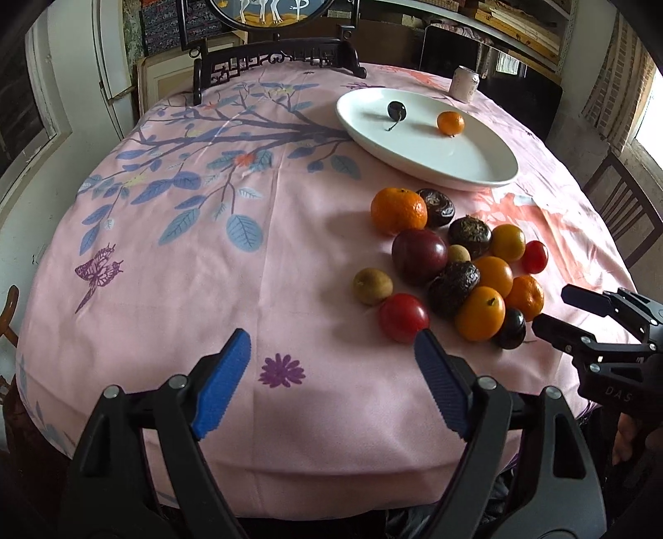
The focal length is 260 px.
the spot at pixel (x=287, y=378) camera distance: 0.134 m
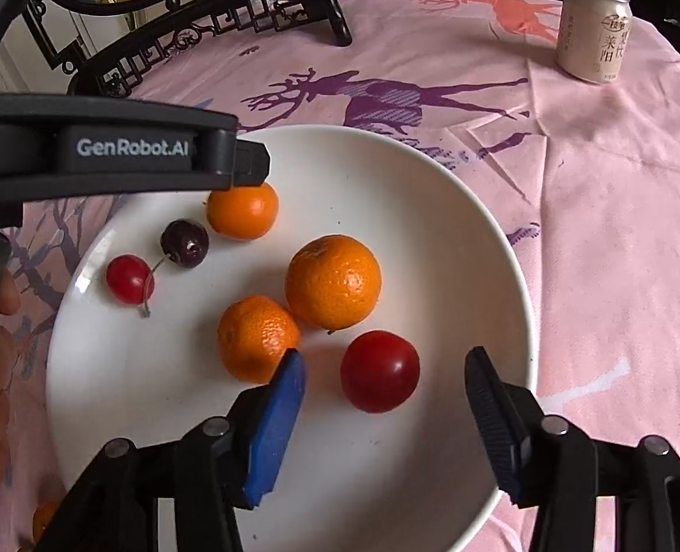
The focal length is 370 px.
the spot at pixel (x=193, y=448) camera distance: 0.071 m
